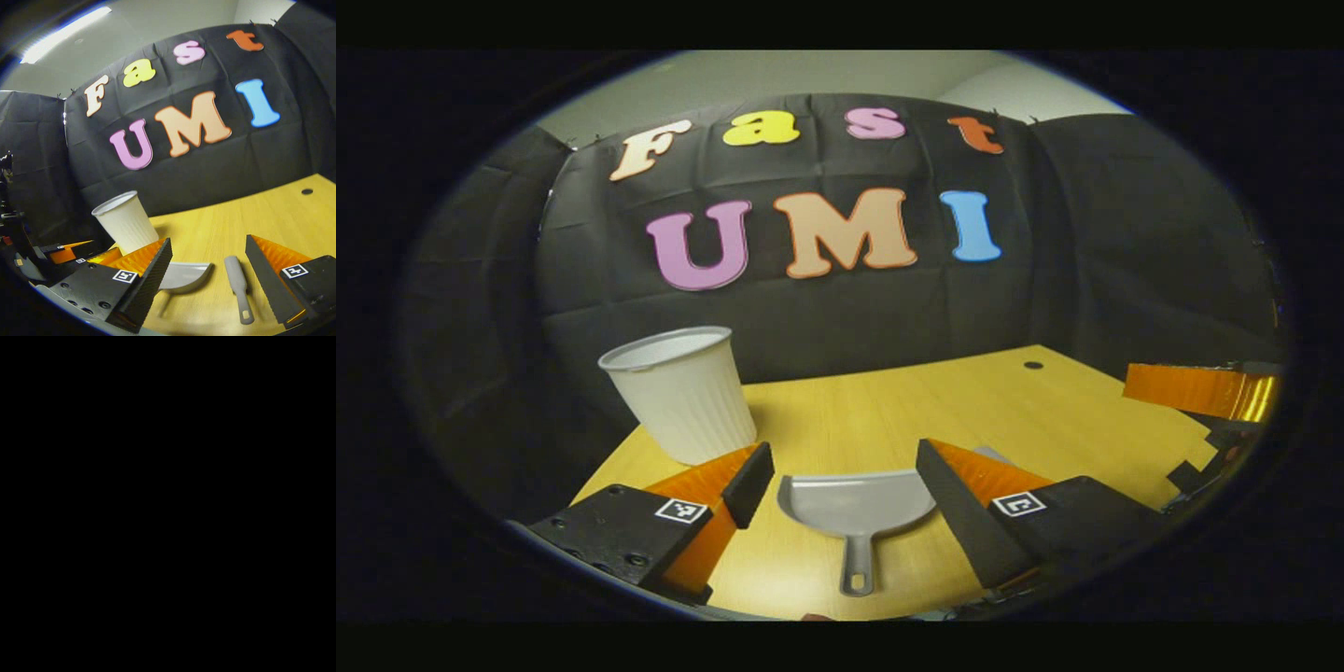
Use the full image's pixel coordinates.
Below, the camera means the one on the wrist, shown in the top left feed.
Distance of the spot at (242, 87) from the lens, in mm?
About 455 millimetres.
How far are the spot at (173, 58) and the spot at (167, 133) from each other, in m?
I get 0.390 metres.
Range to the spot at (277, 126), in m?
Depth: 0.443 metres.
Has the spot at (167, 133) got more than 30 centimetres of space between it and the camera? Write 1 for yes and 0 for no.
1
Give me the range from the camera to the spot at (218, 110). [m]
That's 0.510 metres.
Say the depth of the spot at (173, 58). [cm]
It's about 51.4 centimetres away.
